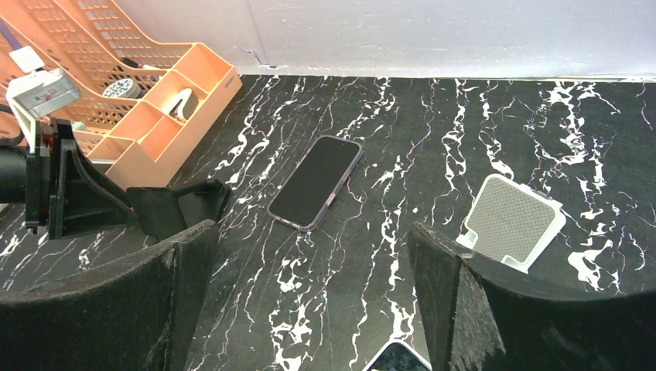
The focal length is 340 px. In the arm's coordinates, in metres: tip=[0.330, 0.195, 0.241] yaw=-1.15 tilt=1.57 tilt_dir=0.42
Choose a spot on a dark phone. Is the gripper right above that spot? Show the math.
Dark phone: pixel (316, 182)
Going straight down, the gripper lands at: (376, 354)
Gap right in the image: about -0.055 m
Gap up in the image: about 0.215 m
Image right, in the arm's axes = (cos(yaw), sin(yaw)) = (cos(-1.15), sin(-1.15)) = (0.408, -0.913)
Image up, in the arm's axes = (-sin(yaw), cos(yaw)) = (0.913, 0.408)
Move = gap right * image right + gap up * image up = -0.055 * (0.408, -0.913) + 0.215 * (0.913, 0.408) = (0.174, 0.138) m
Goal = tip + move = (0.330, 0.195) + (0.174, 0.138) = (0.504, 0.333) m
Distance to move = sqrt(0.174^2 + 0.138^2) = 0.222 m
Lined up (within 0.02 m)? 0.222 >= 0.02, so no
